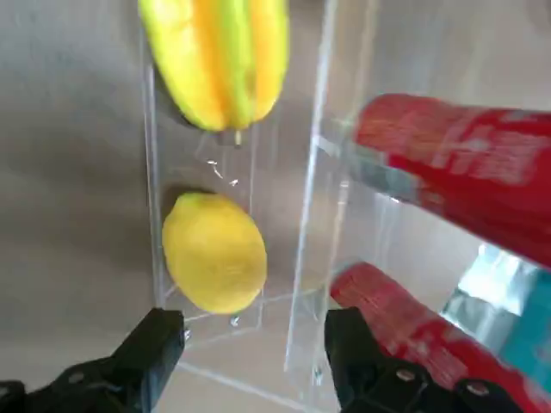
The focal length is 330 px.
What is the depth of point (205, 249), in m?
0.195
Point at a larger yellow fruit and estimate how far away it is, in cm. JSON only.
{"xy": [220, 51], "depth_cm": 15.0}
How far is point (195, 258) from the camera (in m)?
0.195
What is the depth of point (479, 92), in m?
0.328
